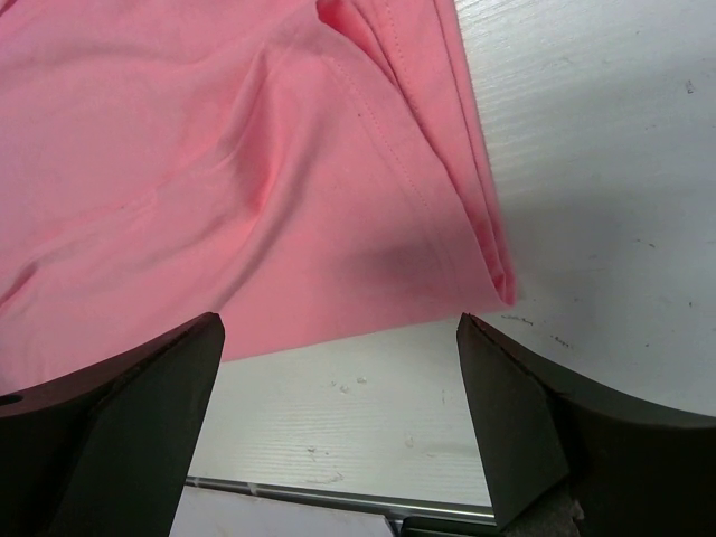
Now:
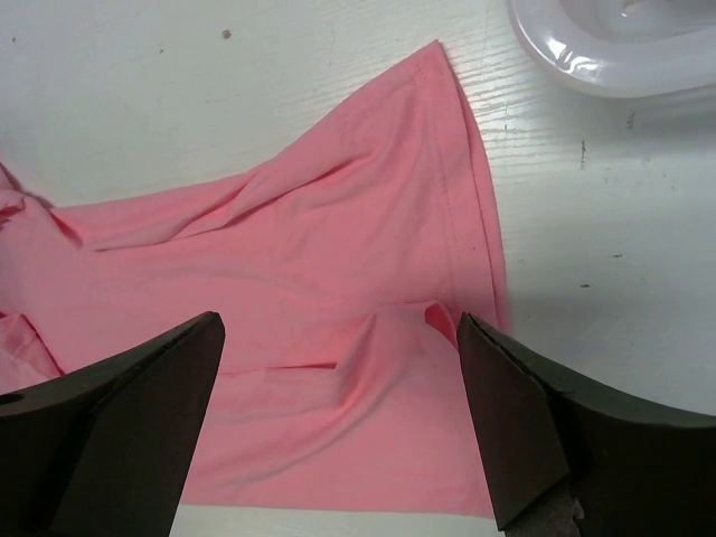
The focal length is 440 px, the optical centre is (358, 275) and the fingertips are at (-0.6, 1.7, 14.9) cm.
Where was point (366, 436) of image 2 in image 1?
[294, 244]
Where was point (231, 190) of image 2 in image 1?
out of view
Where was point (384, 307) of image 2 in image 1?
[272, 34]
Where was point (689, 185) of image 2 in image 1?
out of view
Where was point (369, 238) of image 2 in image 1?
out of view
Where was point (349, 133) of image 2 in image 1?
out of view
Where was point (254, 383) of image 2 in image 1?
[149, 211]
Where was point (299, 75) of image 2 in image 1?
out of view
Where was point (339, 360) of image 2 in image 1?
[224, 131]
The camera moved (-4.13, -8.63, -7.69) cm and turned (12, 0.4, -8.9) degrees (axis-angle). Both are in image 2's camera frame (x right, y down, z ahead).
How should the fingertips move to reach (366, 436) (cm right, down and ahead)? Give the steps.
In image 1: (294, 244)
Lens distortion: small
Without the rotation = (294, 244) rotated by (-12, -0.4, 8.9) degrees = (289, 326)
Shift in y = 326 - 436 = -110 px
Pixels from centre = 326 - 275 = 51 px
Depth = (focal length * move down - pixels from centre * move ahead) / shift = (440 * (-8.63) - 51 * (-7.69)) / (-110) = (-3797.2 - (-392.19)) / (-110) = -3405.01 / (-110) = 31.0 cm
Right of the camera: about 0.6 cm
Down from the camera: about 11.5 cm
From the fingertips = (right, down, depth) - fingertips = (0.6, 11.5, 31.0) - (-0.6, 1.7, 14.9) = (1.2, 9.8, 16.1) cm
Between the fingers? no
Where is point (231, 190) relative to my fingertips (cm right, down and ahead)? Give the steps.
In image 1: out of view, so can't triangulate
Estimated depth: about 30.2 cm
Right of the camera = (x - centre x) * depth / focal length = (231 - 358) * 30.2 / 440 = -8.7 cm
Down from the camera = (y - centre y) * depth / focal length = (190 - 275) * 30.2 / 440 = -5.8 cm
From the fingertips = (right, down, depth) - fingertips = (-8.7, -5.8, 30.2) - (-0.6, 1.7, 14.9) = (-8.1, -7.5, 15.3) cm
Between the fingers? no
